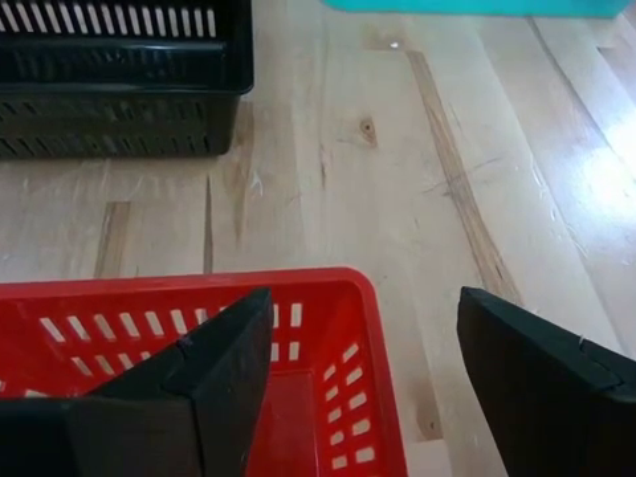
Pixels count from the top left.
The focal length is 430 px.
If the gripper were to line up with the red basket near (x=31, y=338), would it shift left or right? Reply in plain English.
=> The lateral correction needed for the red basket near (x=31, y=338) is to the left.
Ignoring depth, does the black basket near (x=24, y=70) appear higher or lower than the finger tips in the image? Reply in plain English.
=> In the image, the black basket near (x=24, y=70) appears higher than the finger tips.
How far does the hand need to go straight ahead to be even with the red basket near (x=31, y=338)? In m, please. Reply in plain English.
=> Moving straight along its axis, the tool tip reaches the level of the red basket near (x=31, y=338) after 0.009 meters.
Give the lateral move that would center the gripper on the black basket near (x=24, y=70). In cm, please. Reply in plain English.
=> Centering the tool tip on the black basket near (x=24, y=70) calls for a sideways translation of 17.5 centimeters to the left.
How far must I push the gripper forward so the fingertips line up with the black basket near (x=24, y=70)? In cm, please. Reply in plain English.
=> The fingertips would come level with the black basket near (x=24, y=70) after a forward move of 14.8 centimeters.
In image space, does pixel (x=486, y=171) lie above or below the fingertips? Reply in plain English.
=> In the image, pixel (x=486, y=171) is above the fingertips.
